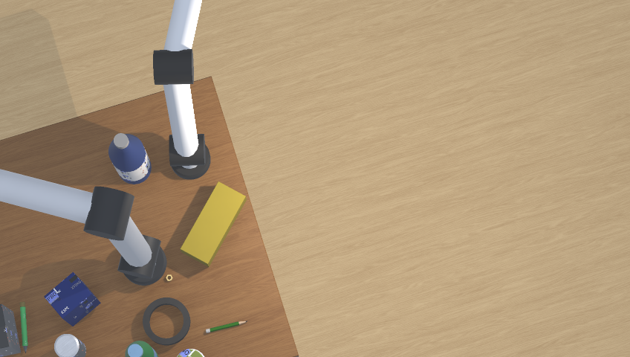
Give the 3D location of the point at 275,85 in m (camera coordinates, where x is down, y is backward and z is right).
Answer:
(-0.248, -4.625, -0.104)

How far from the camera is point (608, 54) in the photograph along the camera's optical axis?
4.648 meters

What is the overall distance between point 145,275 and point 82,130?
40.7cm

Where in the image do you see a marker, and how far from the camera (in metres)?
(24,326), 3.815 metres

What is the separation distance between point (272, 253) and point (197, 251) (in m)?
0.752

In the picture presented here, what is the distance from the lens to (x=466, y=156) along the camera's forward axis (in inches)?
180.88

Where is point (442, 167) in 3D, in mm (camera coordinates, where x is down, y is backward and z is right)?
(-28, -4588, 336)

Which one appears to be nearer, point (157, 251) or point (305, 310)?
point (157, 251)

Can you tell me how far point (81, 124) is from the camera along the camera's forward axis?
3.910 meters

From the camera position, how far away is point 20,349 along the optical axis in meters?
3.814

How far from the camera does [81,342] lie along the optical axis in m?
3.757

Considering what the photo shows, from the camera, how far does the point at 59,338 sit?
3688 mm

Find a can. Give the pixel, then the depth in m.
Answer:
[69,346], 3.685 m

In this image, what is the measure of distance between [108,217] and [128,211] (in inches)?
1.69

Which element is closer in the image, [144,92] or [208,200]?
[208,200]

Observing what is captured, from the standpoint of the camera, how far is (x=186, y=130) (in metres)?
3.630

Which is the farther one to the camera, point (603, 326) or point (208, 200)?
point (603, 326)

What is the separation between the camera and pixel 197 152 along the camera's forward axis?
375.1 centimetres

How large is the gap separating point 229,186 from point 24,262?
483mm
